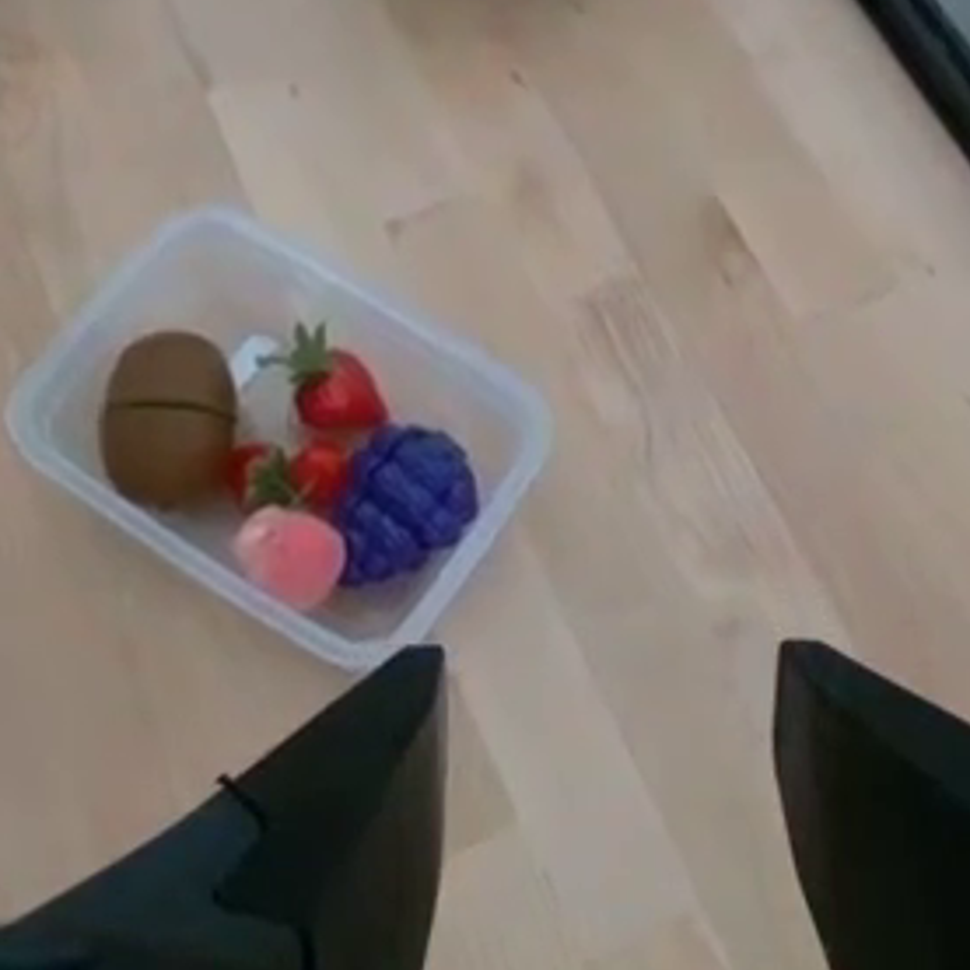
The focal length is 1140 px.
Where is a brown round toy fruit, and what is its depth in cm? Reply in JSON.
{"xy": [169, 397], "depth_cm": 40.2}
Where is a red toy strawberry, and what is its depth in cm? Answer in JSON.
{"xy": [334, 386], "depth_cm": 42.8}
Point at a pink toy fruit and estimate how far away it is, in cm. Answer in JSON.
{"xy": [288, 544], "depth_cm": 38.6}
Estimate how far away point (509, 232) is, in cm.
48.7
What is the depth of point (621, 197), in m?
0.495
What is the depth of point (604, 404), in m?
0.460
